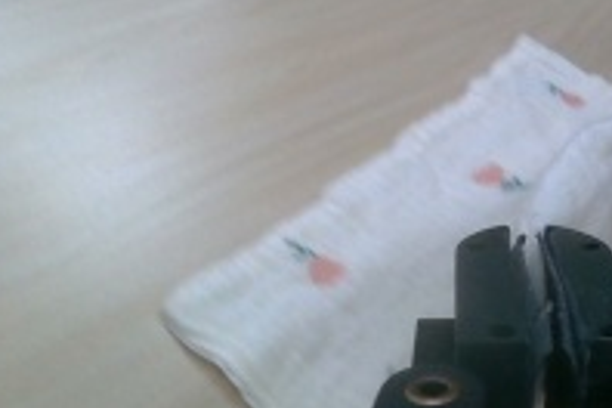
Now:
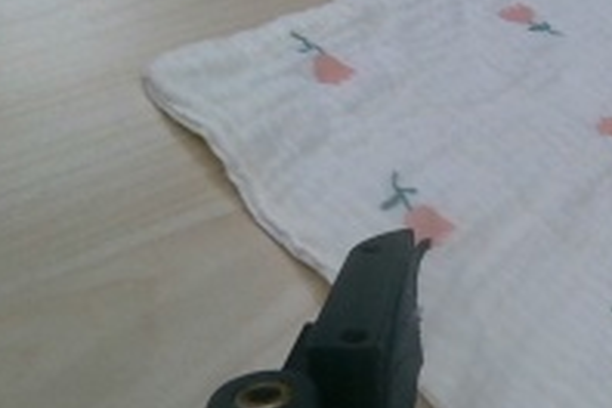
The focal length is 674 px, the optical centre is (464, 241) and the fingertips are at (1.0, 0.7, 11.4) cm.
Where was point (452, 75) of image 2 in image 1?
[434, 253]
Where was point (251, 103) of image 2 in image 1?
[257, 322]
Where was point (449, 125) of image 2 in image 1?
[436, 306]
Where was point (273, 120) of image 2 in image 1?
[278, 335]
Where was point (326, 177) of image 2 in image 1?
[330, 383]
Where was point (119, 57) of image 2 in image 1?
[138, 296]
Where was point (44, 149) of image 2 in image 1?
[82, 401]
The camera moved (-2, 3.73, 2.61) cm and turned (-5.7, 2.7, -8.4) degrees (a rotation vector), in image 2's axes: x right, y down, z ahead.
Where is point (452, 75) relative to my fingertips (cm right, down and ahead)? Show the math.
Match in image 1: (434, 253)
Lens distortion: small
With the camera's turn undone = (434, 253) rotated by (5.7, -2.7, 8.4) degrees = (405, 179)
Shift in y = 179 − 75 = 104 px
Pixels from centre = 179 − 241 = -62 px
Depth = (focal length × move down − pixels from centre × move ahead) / shift = (674 × 3.73 − (-62) × 2.61) / 104 = (2514.02 − (-161.82)) / 104 = 2675.84 / 104 = 25.7 cm
Right of the camera = (x − centre x) × depth / focal length = (452 − 464) × 25.7 / 674 = -0.5 cm
Down from the camera = (y − centre y) × depth / focal length = (75 − 241) × 25.7 / 674 = -6.3 cm
Offset = (right, down, depth) − fingertips = (-0.5, -6.3, 25.7) − (1.0, 0.7, 11.4) = (-1.5, -7.0, 14.3) cm
Between the fingers? no
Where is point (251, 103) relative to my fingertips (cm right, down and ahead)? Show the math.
Match in image 1: (257, 322)
Lens distortion: small
With the camera's turn undone = (257, 322) rotated by (5.7, -2.7, 8.4) degrees = (218, 222)
Shift in y = 222 − 103 = 119 px
Pixels from centre = 222 − 241 = -19 px
Depth = (focal length × move down − pixels from centre × move ahead) / shift = (674 × 3.73 − (-19) × 2.61) / 119 = (2514.02 − (-49.59)) / 119 = 2563.61 / 119 = 21.5 cm
Right of the camera = (x − centre x) × depth / focal length = (251 − 464) × 21.5 / 674 = -6.8 cm
Down from the camera = (y − centre y) × depth / focal length = (103 − 241) × 21.5 / 674 = -4.4 cm
Offset = (right, down, depth) − fingertips = (-6.8, -4.4, 21.5) − (1.0, 0.7, 11.4) = (-7.8, -5.1, 10.1) cm
Between the fingers? no
